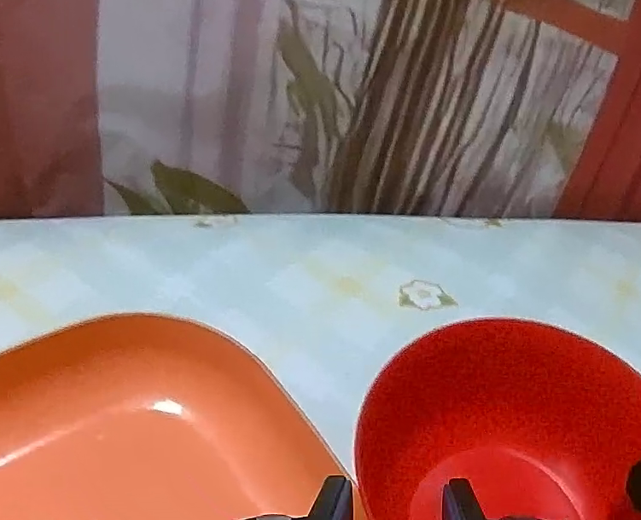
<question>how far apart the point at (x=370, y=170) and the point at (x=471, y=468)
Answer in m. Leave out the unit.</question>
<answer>0.224</answer>
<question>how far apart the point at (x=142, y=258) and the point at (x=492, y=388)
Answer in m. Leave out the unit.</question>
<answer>0.170</answer>
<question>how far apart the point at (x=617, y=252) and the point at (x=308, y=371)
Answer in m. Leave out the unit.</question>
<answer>0.213</answer>
